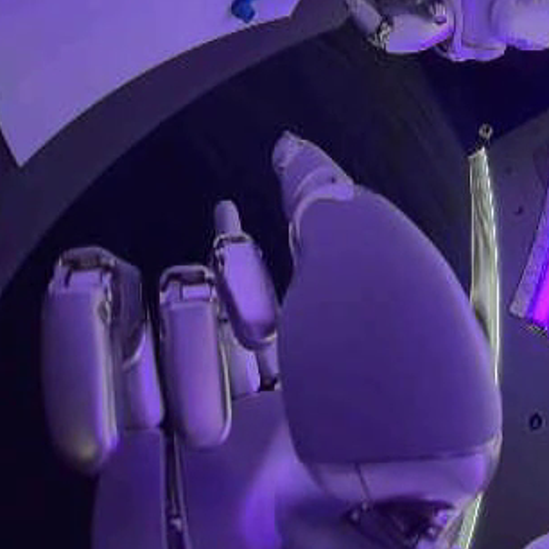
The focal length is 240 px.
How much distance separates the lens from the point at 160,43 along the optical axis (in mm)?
158

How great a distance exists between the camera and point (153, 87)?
0.20 metres

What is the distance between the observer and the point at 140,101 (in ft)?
0.66

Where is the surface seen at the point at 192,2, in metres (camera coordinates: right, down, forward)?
(-0.074, -0.179, 0.145)

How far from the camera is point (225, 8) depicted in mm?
181

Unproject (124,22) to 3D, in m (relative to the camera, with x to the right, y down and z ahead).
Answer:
(-0.107, -0.133, 0.111)

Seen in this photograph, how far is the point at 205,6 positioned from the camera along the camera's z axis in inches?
6.27

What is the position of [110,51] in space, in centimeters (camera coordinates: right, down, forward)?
(-12.2, -12.2, 12.1)

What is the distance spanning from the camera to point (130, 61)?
0.15 m

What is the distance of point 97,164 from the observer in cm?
20.9

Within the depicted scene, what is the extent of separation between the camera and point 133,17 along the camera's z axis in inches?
4.46

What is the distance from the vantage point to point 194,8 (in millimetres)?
152
